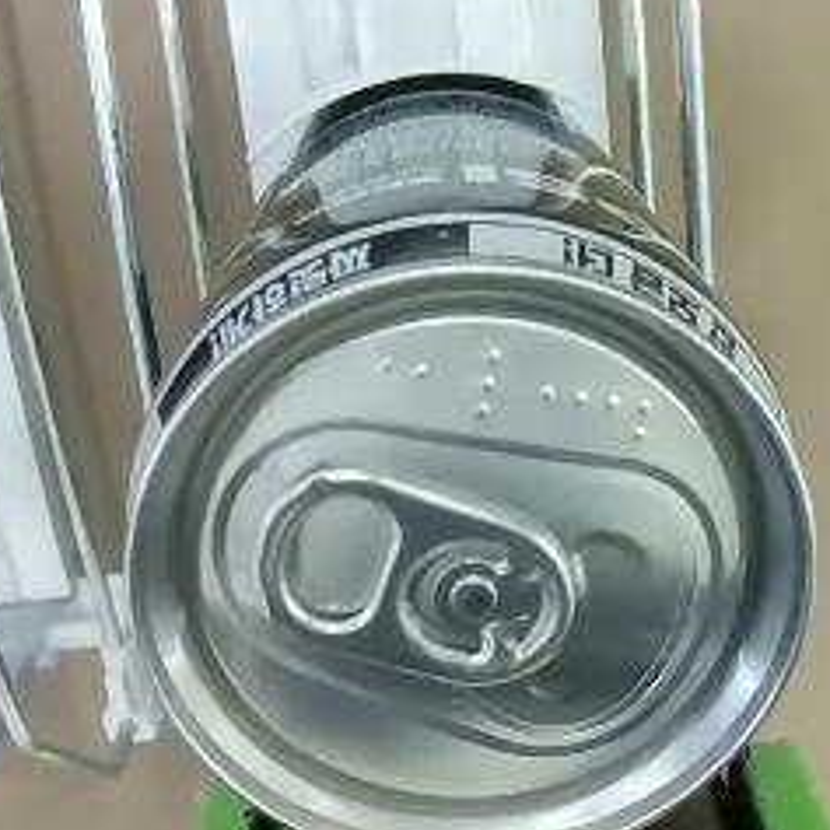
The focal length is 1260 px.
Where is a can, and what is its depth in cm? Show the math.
Location: (471, 530)
Endpoints: (166, 707), (713, 297)
Size in the image = sqrt((713 - 166)^2 + (707 - 297)^2) = 684 px
Real size: about 5.4 cm
Distance from the camera = focal length * real size / size in the image = 1260 * 5.4 / 684 = 9.9 cm
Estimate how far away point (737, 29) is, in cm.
22.2
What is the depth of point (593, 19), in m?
0.217
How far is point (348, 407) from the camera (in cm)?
9.4
